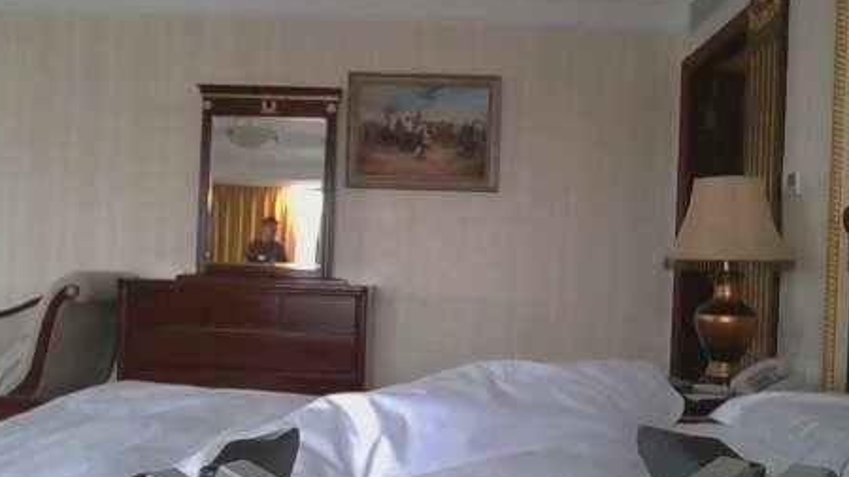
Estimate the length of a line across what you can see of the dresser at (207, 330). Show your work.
True size: about 115.2 cm
Endpoints: (118, 327), (365, 338)
Size in pixels = sqrt((365 - 118)^2 + (338 - 327)^2) = 247 px
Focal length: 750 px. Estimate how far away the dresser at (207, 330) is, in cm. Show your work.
Distance = focal length * true size / size in pixels = 750 * 115.2 / 247 = 349.8 cm
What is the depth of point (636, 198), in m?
3.883
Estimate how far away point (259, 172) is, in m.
3.864
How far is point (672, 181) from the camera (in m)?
3.882
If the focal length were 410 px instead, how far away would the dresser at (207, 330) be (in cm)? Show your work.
Distance = focal length * true size / size in pixels = 410 * 115.2 / 247 = 191.2 cm
